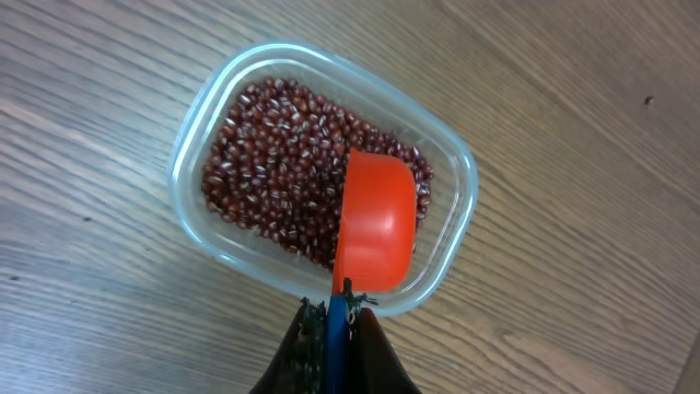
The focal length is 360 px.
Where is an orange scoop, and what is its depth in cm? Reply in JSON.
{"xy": [377, 215], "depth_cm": 12.8}
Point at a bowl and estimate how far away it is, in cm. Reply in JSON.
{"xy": [286, 59], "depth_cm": 17.5}
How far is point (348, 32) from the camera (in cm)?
25.0
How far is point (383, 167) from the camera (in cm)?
13.9
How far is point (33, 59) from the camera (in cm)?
20.1
